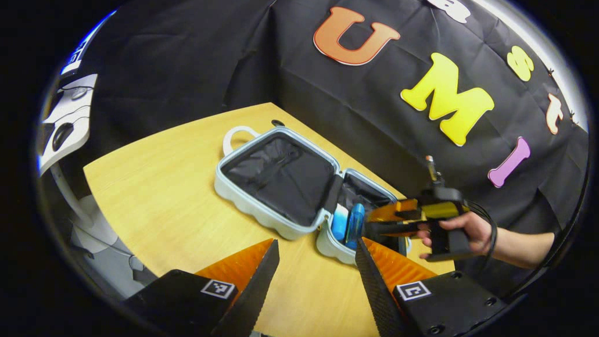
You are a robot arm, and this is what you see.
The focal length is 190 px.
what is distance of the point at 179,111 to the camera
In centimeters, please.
62.4 centimeters.
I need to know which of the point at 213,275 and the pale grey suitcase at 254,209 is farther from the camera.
The pale grey suitcase at 254,209.
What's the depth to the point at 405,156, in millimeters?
645 millimeters.
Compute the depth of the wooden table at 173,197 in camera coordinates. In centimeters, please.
25.4 centimeters.
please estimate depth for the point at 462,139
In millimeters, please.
505 millimeters.
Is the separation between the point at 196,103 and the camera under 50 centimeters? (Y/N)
N.
